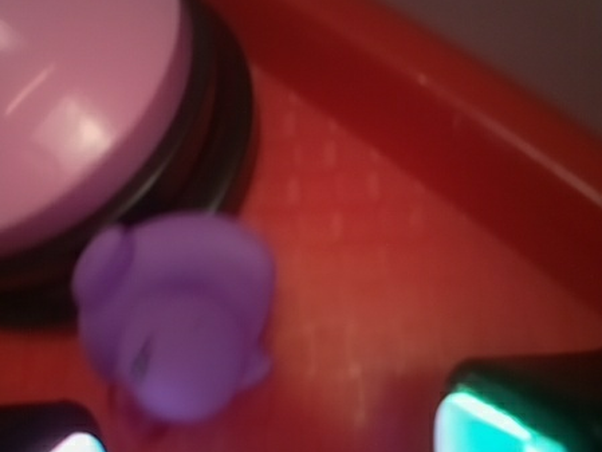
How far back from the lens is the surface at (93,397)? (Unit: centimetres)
8.4
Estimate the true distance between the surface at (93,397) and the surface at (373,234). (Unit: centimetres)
6.7
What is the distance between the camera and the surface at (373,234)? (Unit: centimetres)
9.5
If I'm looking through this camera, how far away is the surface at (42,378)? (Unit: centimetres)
8.5
